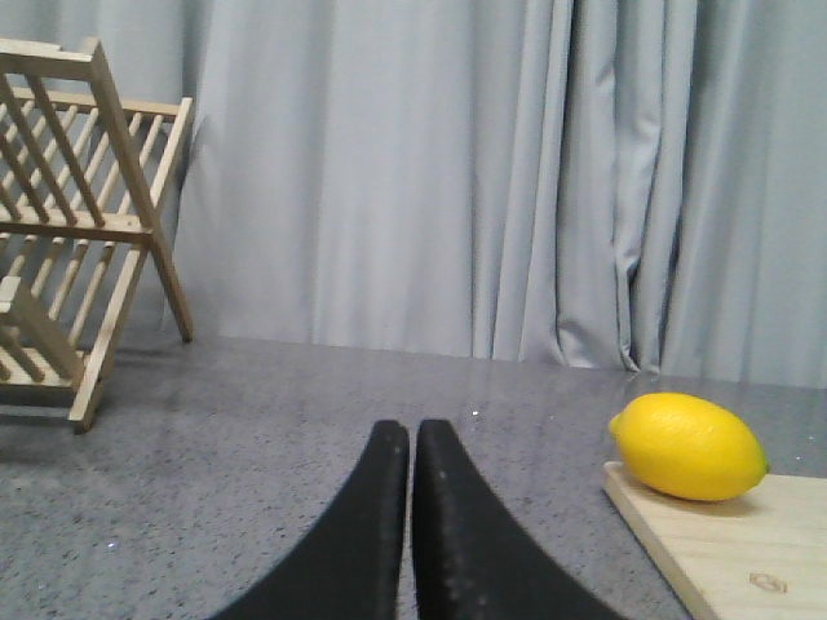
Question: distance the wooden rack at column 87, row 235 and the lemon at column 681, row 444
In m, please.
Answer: 0.494

